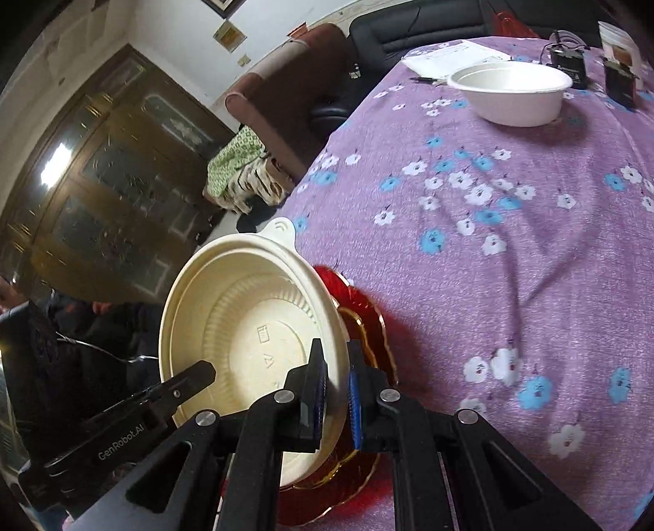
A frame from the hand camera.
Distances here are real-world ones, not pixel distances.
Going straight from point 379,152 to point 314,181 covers 9cm.
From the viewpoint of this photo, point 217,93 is 229cm away.
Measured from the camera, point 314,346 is 10cm away.
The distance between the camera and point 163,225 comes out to 248cm.
